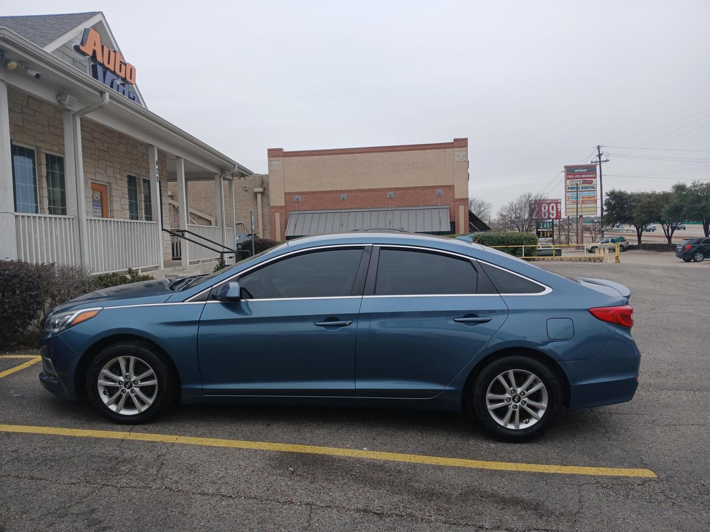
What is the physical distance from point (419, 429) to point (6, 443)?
10.2 ft

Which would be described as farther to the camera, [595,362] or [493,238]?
[493,238]

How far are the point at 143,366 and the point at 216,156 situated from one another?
459 inches

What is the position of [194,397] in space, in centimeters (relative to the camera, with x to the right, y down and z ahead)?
(-128, 105, 407)

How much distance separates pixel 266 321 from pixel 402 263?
3.87 feet

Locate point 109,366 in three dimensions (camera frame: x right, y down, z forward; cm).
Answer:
(-194, 80, 404)

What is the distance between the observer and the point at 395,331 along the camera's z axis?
3.89m

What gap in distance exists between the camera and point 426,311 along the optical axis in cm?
390

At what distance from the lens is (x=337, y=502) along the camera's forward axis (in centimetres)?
304

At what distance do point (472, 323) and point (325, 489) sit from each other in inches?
62.5

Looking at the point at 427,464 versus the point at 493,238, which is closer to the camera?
the point at 427,464

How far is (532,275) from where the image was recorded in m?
4.05

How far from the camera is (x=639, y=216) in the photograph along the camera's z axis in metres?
51.2

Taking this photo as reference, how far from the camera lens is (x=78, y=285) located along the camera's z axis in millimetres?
7359

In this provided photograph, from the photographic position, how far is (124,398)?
4055 millimetres

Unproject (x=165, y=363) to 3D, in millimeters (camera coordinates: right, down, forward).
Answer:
(-1499, 776, 4043)

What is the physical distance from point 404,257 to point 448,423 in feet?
4.76

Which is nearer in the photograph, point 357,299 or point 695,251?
point 357,299

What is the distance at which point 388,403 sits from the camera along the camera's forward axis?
3.98 m

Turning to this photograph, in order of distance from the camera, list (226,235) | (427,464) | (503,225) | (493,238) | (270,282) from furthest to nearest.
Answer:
(503,225) → (493,238) → (226,235) → (270,282) → (427,464)

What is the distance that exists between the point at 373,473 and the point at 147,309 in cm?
216

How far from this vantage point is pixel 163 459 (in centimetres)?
356

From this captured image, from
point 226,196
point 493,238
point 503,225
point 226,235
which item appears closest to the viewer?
point 226,235
